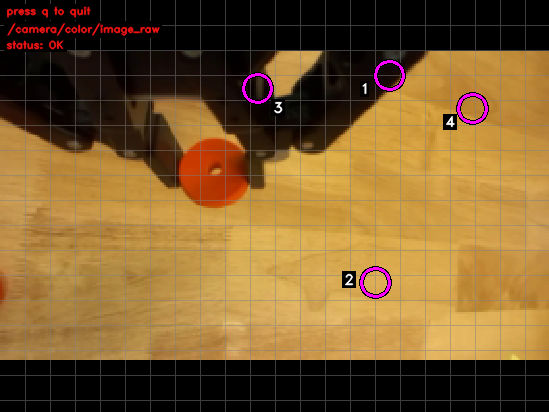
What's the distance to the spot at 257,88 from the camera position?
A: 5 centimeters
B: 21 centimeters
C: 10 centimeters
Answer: C
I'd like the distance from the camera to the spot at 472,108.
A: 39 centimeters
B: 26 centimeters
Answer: A
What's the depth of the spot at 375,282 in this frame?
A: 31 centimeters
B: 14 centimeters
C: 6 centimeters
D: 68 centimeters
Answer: A
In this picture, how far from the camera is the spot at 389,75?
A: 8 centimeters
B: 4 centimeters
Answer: A
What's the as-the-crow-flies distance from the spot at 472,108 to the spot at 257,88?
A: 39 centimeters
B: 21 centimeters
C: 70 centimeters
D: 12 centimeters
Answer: A
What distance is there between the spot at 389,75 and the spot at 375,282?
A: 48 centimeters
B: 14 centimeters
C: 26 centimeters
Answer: C
